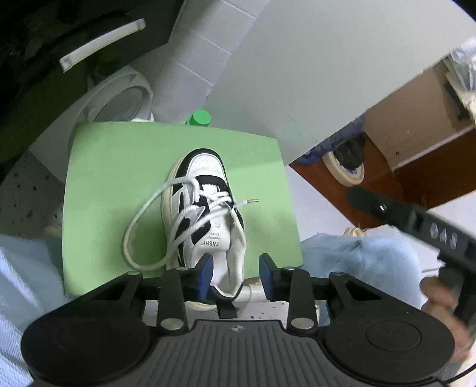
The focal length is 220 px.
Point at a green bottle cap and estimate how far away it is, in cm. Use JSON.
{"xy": [198, 118], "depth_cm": 49.5}
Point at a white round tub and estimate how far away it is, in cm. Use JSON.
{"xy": [119, 98], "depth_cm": 39.7}
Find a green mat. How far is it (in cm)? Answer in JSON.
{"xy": [107, 179], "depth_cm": 32.1}
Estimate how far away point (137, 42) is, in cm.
27.8
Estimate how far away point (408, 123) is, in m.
1.316
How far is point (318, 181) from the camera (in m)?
1.095
